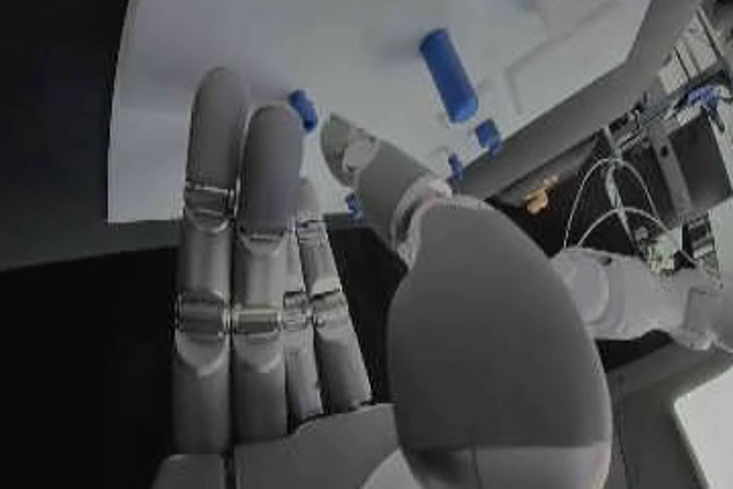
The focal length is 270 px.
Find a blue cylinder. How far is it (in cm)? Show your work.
Pixel: (457, 92)
Endpoints: (429, 33), (468, 118)
Apparent size = √((468 − 429)² + (118 − 33)²) = 94 px
Physical size ≈ 3.9 cm
Depth = focal length × physical size / apparent size = 270 × 3.9 / 94 = 11.2 cm
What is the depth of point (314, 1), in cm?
8.8
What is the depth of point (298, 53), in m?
0.11
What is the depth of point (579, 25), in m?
0.15
